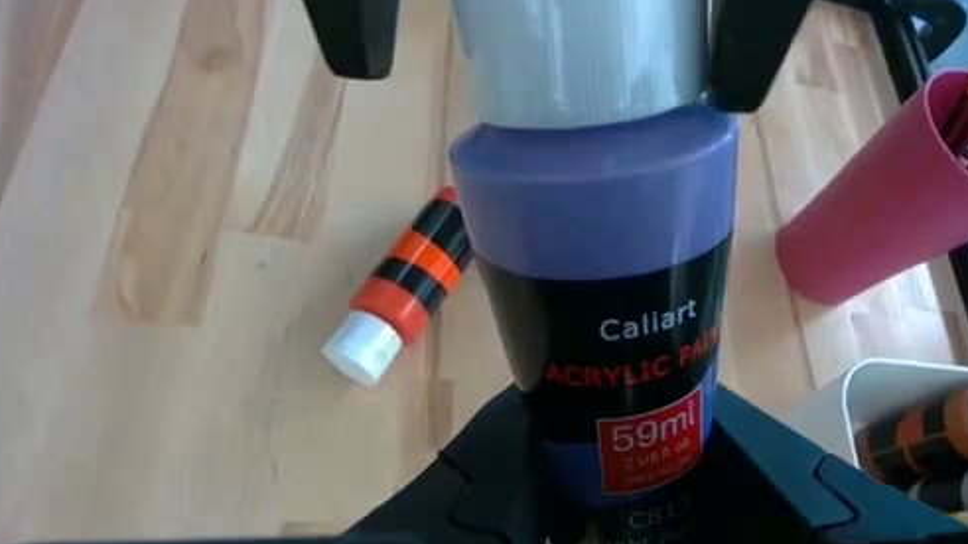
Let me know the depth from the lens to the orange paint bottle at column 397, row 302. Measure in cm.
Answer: 27.9 centimeters
